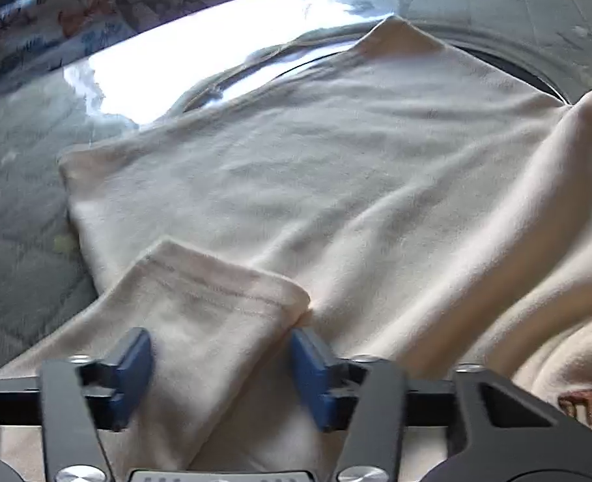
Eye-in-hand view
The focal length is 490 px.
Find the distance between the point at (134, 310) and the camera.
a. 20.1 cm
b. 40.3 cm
a
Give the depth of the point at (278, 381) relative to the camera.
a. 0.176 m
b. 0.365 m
a
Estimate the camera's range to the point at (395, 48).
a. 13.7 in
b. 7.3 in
a
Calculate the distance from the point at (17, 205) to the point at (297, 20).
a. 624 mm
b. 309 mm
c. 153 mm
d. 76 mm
b
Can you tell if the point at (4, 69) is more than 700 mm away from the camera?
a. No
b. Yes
b
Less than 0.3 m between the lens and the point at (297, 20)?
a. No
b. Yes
a
